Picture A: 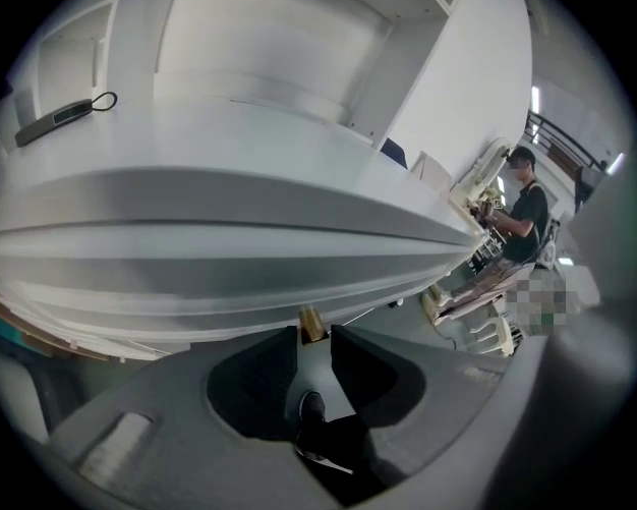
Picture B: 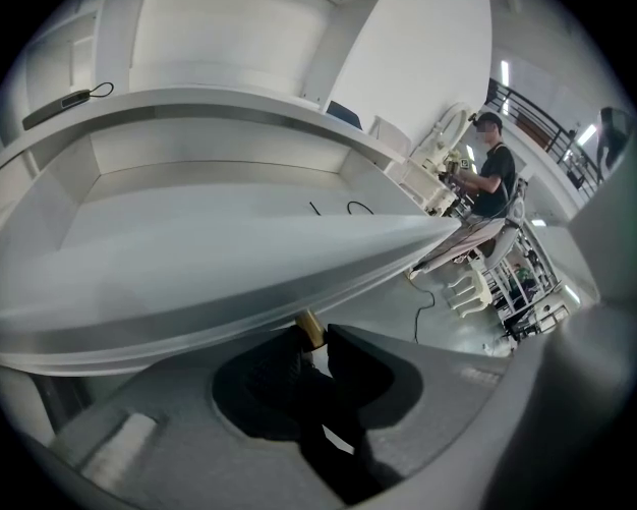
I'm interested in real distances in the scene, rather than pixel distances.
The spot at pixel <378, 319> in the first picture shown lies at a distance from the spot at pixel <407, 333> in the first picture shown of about 27.6 cm.
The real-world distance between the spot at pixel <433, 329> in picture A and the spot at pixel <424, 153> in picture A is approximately 129.2 cm.
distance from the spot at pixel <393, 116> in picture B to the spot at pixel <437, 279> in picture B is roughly 166.8 cm
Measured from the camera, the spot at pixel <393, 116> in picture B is 74.3 cm away.
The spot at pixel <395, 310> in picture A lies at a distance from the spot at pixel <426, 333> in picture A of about 36.7 cm.
